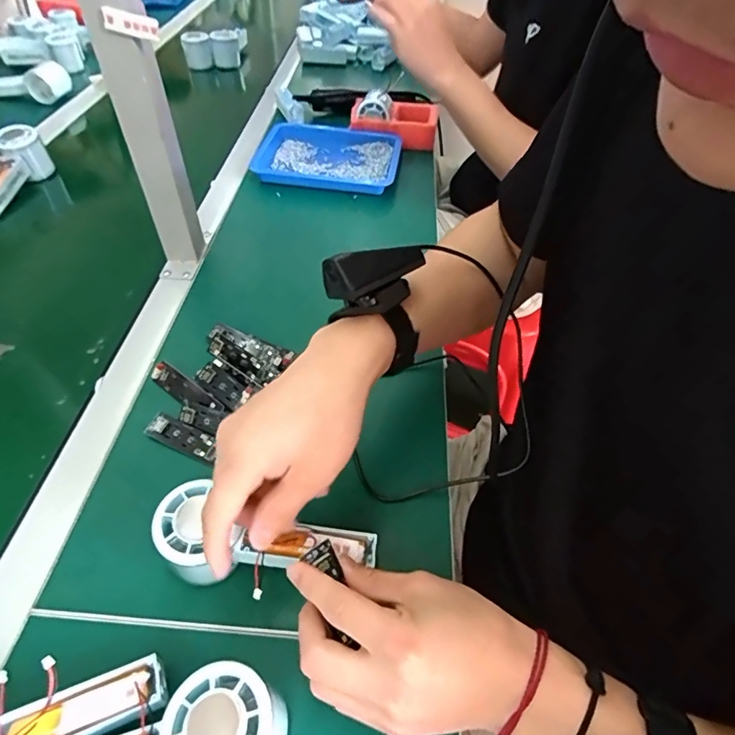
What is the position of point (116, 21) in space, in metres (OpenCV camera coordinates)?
(-0.211, -0.292, 0.396)

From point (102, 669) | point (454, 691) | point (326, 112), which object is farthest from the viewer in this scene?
point (326, 112)

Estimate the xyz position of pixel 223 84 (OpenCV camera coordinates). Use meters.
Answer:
(-0.328, -0.642, 1.069)

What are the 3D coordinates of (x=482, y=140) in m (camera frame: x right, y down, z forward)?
(0.151, -0.299, 0.620)

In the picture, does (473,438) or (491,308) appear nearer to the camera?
(491,308)

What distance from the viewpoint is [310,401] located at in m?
0.281

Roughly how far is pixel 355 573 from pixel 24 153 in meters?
0.750

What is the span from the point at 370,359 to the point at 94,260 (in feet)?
4.734

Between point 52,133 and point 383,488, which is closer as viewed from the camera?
point 383,488

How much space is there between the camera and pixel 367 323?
318 millimetres

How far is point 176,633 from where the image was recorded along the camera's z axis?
0.325m

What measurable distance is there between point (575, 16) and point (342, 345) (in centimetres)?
49.2

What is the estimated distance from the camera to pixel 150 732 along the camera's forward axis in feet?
0.853

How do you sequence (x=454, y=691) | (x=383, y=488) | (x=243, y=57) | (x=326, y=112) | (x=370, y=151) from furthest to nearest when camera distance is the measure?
(x=243, y=57), (x=326, y=112), (x=370, y=151), (x=383, y=488), (x=454, y=691)

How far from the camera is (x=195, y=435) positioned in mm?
419

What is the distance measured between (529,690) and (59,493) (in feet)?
1.229

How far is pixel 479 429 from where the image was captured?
1.995 feet

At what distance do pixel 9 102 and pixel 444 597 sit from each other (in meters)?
1.125

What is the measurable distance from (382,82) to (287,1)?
136.3 centimetres

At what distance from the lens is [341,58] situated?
42.63 inches

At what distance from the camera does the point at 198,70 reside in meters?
1.057

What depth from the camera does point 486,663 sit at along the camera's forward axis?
0.255 meters

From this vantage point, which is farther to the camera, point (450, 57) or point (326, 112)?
point (326, 112)
